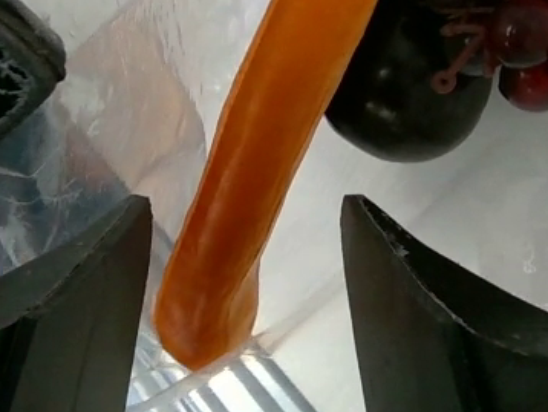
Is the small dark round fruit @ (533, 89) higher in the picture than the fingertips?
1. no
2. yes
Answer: 2
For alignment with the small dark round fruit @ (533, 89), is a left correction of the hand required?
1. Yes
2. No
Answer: 2
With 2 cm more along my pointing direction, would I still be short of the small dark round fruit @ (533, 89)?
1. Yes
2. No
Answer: 1
